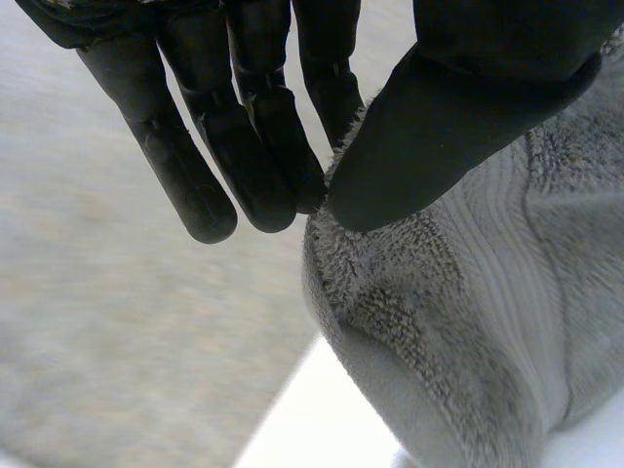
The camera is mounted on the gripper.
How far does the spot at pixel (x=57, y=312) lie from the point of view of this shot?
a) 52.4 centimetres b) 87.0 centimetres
a)
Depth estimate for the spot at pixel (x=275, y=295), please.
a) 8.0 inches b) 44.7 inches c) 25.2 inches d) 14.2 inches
c)
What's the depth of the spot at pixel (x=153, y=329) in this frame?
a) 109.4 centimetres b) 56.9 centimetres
b)
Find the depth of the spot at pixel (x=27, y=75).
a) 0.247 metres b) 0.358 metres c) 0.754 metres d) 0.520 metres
d)
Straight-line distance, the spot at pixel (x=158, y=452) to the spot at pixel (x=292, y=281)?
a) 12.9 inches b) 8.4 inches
a)
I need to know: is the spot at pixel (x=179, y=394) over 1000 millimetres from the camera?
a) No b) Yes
a)
